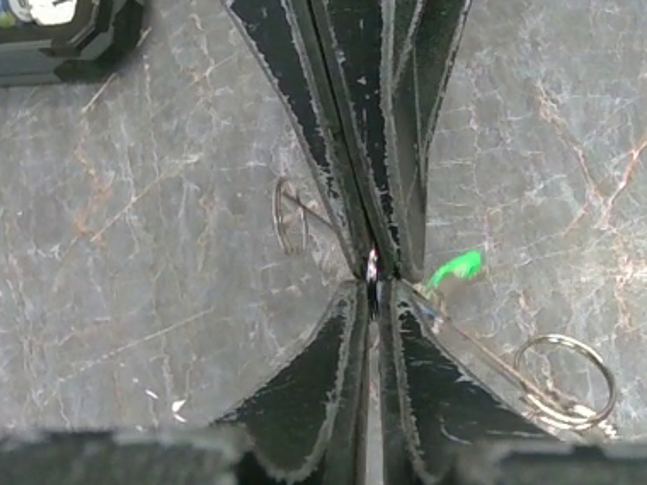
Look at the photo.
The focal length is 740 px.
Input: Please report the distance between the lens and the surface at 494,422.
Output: I'd estimate 8.0 centimeters.
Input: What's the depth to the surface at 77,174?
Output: 47.1 centimeters, roughly.
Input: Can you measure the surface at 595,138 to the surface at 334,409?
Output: That's roughly 33.4 centimeters.
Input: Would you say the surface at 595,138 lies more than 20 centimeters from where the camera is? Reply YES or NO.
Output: YES
